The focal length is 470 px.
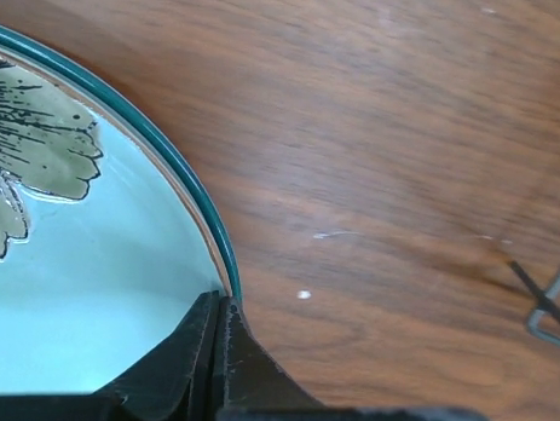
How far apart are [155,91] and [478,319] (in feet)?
0.538

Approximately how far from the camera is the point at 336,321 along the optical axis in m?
0.194

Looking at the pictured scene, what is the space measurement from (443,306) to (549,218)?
2.16 inches

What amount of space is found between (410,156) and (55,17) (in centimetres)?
12.4

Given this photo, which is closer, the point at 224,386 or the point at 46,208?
the point at 224,386

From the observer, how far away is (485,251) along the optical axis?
196 millimetres

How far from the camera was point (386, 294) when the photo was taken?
0.637ft

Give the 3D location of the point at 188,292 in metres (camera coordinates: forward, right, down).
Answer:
(0.153, -0.030, 0.027)

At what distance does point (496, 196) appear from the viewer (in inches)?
7.35

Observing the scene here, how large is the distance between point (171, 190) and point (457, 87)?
0.339ft

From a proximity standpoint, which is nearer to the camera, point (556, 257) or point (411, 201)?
point (411, 201)

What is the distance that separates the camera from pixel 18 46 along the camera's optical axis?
0.413 feet

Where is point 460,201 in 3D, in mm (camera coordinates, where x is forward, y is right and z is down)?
(184, 68, -3)

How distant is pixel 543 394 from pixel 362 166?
0.531 ft

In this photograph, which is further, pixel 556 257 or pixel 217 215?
pixel 556 257

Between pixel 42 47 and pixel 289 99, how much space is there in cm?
7.5

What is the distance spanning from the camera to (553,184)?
0.624ft

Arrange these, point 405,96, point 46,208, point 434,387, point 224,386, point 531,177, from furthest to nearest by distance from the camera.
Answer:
1. point 434,387
2. point 531,177
3. point 405,96
4. point 46,208
5. point 224,386

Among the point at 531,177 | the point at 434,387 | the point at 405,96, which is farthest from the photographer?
the point at 434,387

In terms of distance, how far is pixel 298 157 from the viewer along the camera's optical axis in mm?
164

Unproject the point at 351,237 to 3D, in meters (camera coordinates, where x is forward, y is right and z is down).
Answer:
(0.181, 0.027, 0.010)

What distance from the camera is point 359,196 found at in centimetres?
17.5

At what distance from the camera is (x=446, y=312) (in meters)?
0.204
